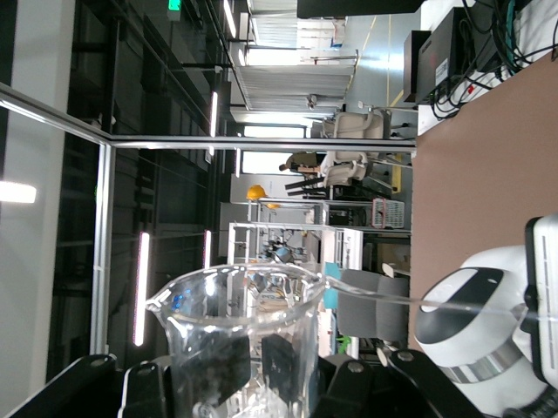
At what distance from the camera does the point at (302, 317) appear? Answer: 10.4 centimeters
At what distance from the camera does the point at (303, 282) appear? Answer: 13.0 centimeters
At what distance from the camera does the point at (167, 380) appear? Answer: 11.1 centimeters
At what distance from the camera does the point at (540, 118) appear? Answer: 60.6 centimeters
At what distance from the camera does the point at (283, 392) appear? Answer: 10.4 centimeters
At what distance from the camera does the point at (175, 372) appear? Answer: 10.5 centimeters
